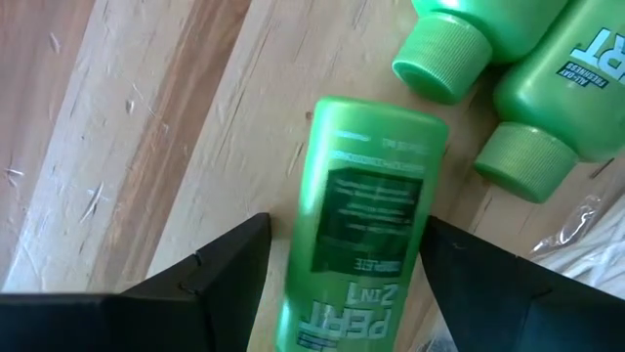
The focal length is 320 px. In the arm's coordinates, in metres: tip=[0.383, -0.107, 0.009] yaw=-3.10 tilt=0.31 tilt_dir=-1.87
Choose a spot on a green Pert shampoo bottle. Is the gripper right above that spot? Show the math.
Green Pert shampoo bottle: at (376, 147)
Going straight down, the gripper lands at: (343, 233)
Error right in the picture ~ 0.002 m
Error up in the picture ~ 0.029 m
Picture right, in the arm's axes = (cos(yaw), sin(yaw)) = (cos(-3.10), sin(-3.10)) = (-0.999, -0.042)
Picture up, in the arm's axes = (-sin(yaw), cos(yaw)) = (0.042, -0.999)
Move = error right * picture right + error up * picture up = 0.002 * (-0.999, -0.042) + 0.029 * (0.042, -0.999) = (-0.001, -0.029) m
Goal = tip + move = (0.383, -0.107) + (-0.001, -0.029) = (0.382, -0.136) m
Distance to move = sqrt((-0.001)**2 + (-0.029)**2) = 0.029 m
Lined up (within 0.02 m)? 0.029 >= 0.02, so no
